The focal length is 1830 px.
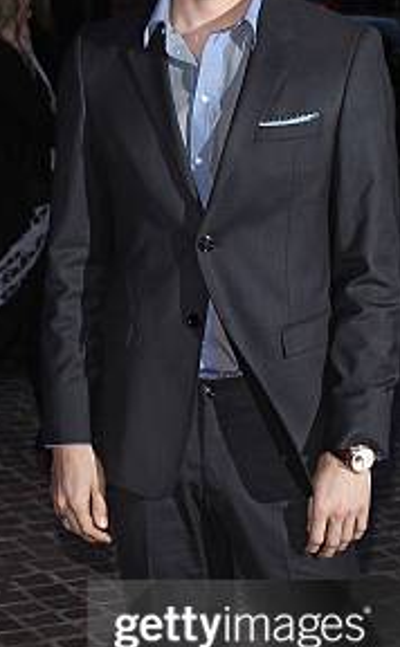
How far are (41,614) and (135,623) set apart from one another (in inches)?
91.4

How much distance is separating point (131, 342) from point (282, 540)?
453 millimetres

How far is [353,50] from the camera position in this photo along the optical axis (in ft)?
10.5

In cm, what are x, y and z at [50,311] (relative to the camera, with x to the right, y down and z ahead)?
(-28, -2, 339)

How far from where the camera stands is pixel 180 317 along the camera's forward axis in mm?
3240

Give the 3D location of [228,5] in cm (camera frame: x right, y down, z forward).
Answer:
(5, -56, 326)

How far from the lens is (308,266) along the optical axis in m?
3.25

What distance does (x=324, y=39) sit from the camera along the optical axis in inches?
127

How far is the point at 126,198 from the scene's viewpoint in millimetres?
3276

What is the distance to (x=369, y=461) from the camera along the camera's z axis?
3.22m

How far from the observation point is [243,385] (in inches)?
130

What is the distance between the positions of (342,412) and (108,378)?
17.7 inches

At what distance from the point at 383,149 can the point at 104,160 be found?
50cm

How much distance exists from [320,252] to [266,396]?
0.27 m

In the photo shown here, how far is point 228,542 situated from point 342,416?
39 cm

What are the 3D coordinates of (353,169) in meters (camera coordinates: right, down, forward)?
(0.27, -0.27, 3.19)

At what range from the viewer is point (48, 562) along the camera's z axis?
623 centimetres

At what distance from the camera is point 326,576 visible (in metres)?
3.36
